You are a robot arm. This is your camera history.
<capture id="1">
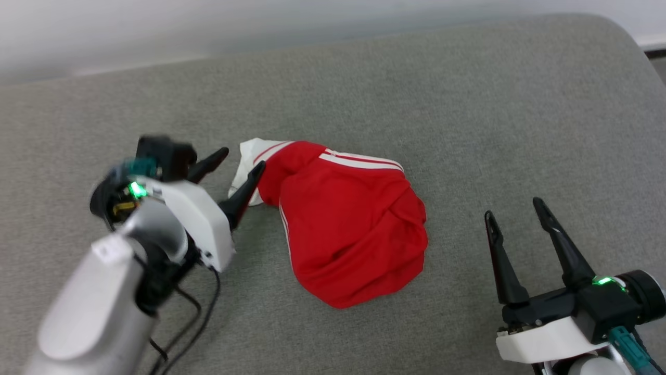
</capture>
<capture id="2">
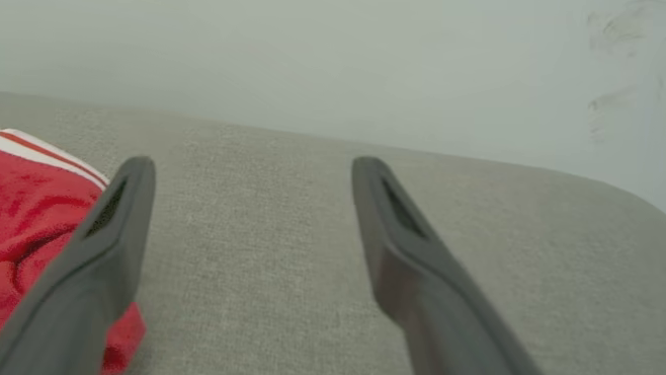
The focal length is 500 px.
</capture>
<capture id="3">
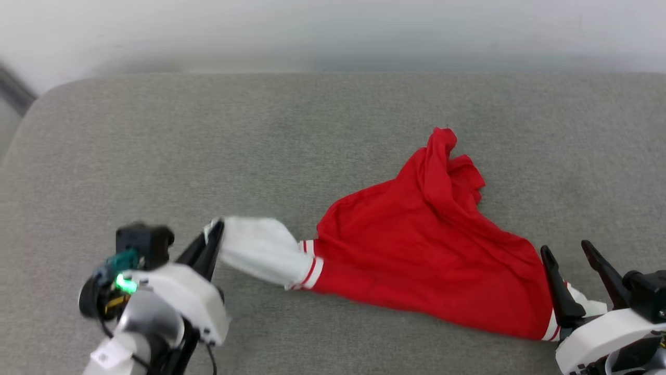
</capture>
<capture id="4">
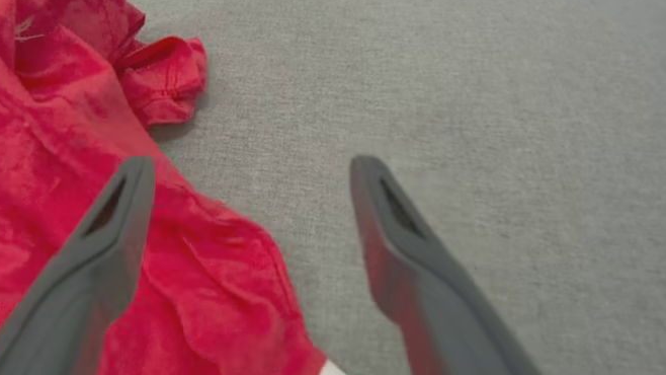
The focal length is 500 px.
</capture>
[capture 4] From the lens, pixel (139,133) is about 7.9 inches away.
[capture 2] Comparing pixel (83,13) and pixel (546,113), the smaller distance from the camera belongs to pixel (83,13).
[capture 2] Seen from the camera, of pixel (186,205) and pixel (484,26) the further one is pixel (484,26).
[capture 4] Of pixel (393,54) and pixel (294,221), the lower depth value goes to pixel (294,221).
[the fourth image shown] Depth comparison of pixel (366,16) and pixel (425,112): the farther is pixel (366,16).
